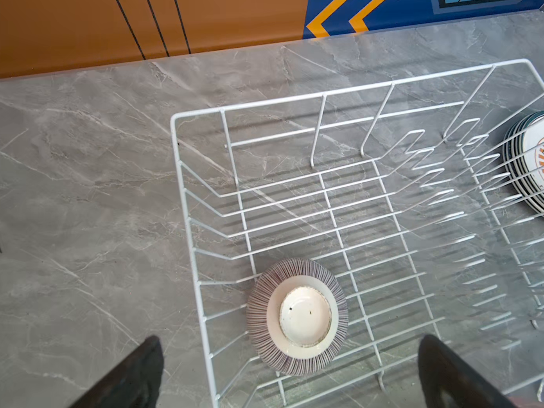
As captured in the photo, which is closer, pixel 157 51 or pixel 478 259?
pixel 478 259

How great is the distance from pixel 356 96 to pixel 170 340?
16.37 inches

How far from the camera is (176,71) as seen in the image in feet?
1.381

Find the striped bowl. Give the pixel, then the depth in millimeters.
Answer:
(298, 316), 243 millimeters

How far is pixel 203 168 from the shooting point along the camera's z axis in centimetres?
37.2

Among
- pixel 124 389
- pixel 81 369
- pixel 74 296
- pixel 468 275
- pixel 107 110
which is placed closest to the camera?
pixel 124 389

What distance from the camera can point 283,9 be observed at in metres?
0.426

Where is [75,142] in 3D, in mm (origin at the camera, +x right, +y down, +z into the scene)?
(-263, -77, 376)

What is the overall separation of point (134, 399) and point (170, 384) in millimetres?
257

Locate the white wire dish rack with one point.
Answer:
(372, 198)

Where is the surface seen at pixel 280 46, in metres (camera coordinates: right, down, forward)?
(0.017, -0.251, 0.447)

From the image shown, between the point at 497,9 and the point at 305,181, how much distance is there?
0.591 meters

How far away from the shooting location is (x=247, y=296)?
12.71 inches

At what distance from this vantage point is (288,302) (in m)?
0.246

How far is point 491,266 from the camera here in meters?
0.344

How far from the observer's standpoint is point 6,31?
368 millimetres

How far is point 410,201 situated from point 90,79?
1.633ft

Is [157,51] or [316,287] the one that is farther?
[157,51]

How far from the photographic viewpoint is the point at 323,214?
1.174 ft
